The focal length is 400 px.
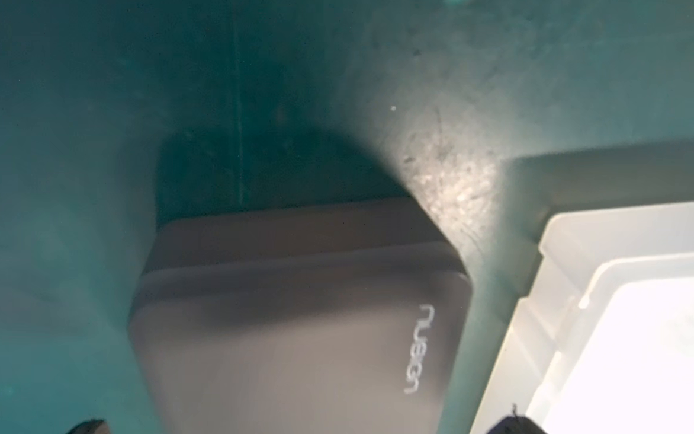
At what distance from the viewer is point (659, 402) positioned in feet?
0.472

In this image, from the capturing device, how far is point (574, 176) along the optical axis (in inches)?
4.28

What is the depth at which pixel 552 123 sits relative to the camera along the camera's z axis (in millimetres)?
97

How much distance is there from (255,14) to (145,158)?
37 millimetres

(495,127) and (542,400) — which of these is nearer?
(495,127)

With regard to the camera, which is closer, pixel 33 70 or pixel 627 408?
pixel 33 70

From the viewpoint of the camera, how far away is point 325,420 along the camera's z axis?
0.097 m

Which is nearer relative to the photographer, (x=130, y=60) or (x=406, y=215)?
(x=130, y=60)

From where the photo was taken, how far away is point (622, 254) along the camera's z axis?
10.6 centimetres

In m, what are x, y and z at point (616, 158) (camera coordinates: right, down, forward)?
(0.068, -0.014, 0.108)

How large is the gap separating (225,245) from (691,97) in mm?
114

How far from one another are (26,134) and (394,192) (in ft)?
0.265

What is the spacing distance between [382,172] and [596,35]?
0.052 metres

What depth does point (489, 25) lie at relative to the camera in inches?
3.19

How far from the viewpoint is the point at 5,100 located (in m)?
0.069

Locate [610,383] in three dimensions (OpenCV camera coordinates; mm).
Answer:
(78, 46, 131)

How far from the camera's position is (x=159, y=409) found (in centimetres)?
8.6
